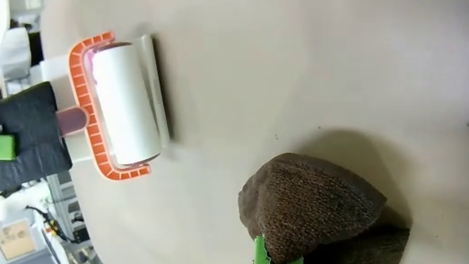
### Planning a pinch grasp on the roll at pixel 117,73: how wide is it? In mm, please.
40

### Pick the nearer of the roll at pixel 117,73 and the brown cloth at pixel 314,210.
brown cloth

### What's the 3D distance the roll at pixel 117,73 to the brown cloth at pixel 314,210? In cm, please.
18.6

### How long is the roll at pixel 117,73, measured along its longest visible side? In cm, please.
9.9

